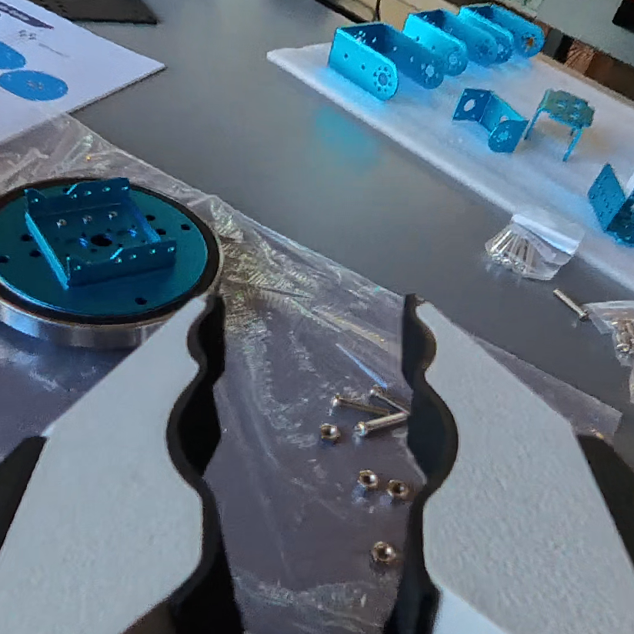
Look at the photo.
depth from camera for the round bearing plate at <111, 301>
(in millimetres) Around 222 mm
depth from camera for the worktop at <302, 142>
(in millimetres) Around 379 mm
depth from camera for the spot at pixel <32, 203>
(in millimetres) Around 240 mm
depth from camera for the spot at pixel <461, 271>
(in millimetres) Around 317 mm
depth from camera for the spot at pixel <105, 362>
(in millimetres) Around 220 mm
